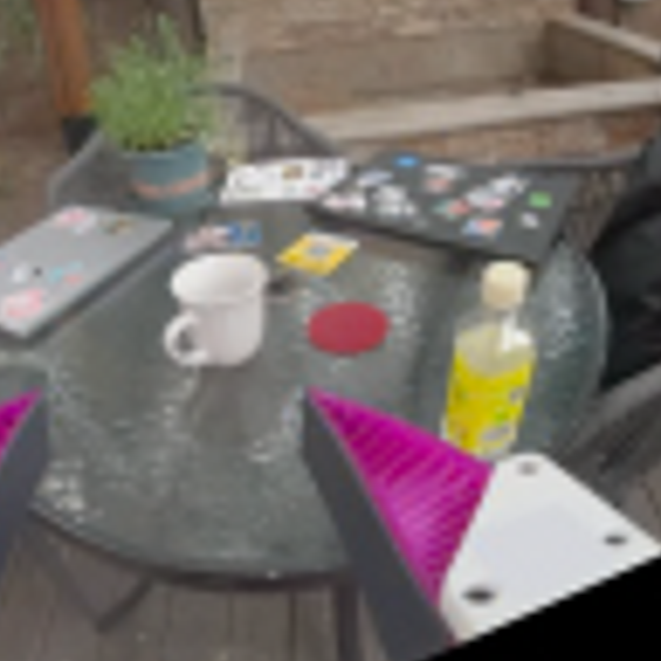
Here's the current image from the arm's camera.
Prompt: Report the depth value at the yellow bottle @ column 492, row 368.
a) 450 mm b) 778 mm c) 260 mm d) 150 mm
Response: a

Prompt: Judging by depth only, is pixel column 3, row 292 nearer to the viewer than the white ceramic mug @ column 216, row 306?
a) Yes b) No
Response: b

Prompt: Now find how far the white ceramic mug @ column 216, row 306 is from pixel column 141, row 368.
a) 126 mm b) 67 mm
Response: a

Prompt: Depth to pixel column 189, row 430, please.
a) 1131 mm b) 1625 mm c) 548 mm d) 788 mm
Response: c

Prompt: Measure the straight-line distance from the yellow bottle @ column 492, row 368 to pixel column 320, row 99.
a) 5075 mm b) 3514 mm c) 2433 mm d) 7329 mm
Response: b

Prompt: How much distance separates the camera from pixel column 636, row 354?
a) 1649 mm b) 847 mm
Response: b

